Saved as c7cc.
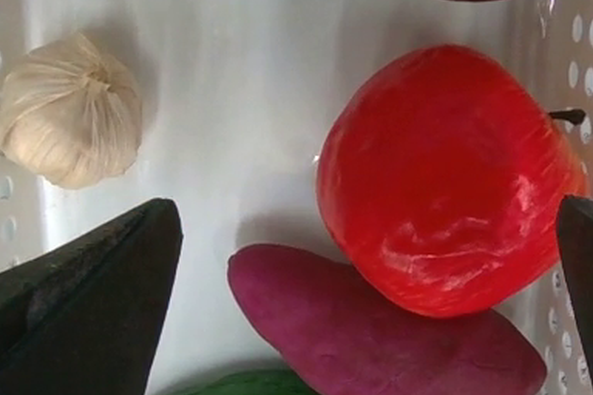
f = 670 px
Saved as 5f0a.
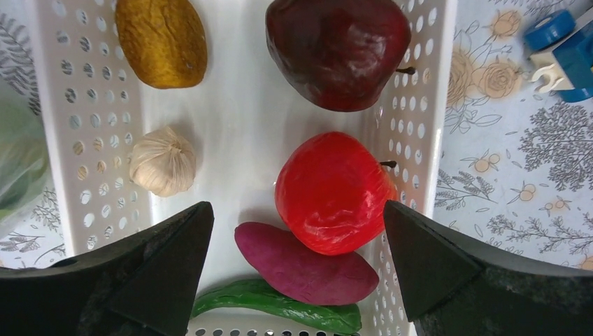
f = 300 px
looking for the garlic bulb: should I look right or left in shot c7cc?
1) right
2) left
2)

